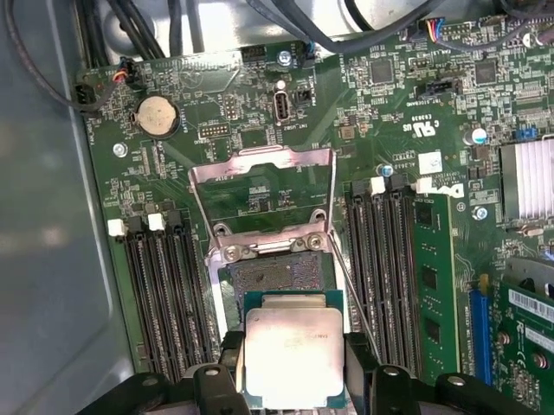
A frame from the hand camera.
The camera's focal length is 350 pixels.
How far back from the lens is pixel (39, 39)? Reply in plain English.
Its depth is about 6.2in.
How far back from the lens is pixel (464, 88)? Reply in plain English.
Its depth is about 7.4in.
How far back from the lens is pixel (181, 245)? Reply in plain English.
Its depth is about 7.5in.
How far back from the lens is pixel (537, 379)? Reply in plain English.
Its depth is about 6.4in.
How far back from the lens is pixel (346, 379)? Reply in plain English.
Its depth is about 5.6in.
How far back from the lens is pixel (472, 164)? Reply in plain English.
Its depth is about 7.6in.
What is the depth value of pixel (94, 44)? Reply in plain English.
Close to 7.5in.
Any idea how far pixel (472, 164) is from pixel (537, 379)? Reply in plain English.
Close to 4.4in.
